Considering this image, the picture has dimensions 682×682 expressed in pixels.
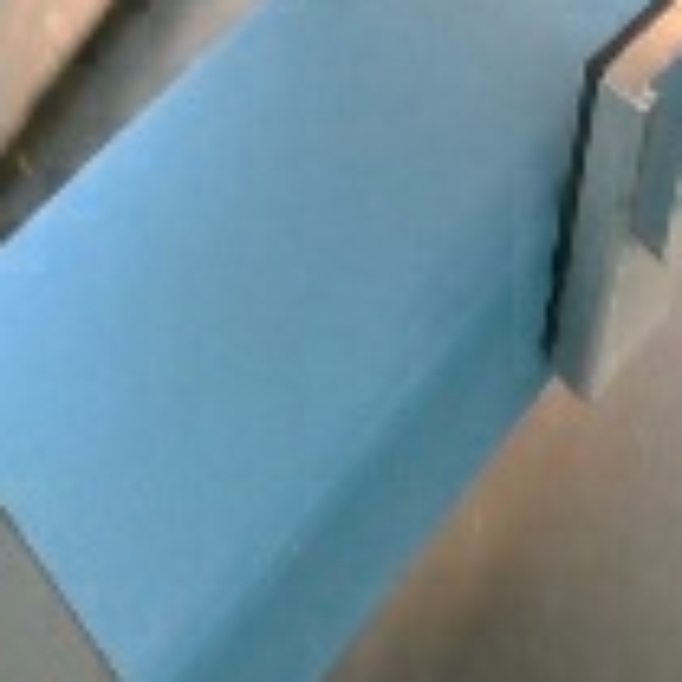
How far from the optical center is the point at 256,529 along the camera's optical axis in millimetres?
115

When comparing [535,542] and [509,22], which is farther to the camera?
[535,542]

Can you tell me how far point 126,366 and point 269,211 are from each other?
0.024m

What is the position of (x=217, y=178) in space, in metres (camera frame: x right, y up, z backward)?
(-0.016, 0.016, -0.137)

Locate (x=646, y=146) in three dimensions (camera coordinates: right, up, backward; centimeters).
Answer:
(3.5, 1.7, -11.6)

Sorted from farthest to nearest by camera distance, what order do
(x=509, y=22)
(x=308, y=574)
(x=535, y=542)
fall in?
(x=535, y=542) → (x=509, y=22) → (x=308, y=574)

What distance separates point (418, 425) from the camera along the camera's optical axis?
127 mm

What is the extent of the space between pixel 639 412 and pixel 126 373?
0.379 feet

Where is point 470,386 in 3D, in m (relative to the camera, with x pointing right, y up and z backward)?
(0.017, -0.005, -0.134)

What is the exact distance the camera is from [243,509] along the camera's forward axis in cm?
11.6

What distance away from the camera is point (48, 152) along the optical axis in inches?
10.04

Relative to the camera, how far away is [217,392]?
123 mm

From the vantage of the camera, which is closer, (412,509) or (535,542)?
(412,509)

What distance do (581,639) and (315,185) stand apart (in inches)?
3.36

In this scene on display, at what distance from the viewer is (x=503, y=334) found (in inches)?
5.34

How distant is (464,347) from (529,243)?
0.014 m

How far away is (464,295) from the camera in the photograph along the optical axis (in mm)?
127

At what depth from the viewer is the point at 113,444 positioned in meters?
0.121

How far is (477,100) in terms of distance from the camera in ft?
0.457

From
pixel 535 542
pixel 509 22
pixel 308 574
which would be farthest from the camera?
pixel 535 542

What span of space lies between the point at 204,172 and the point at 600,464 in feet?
0.321
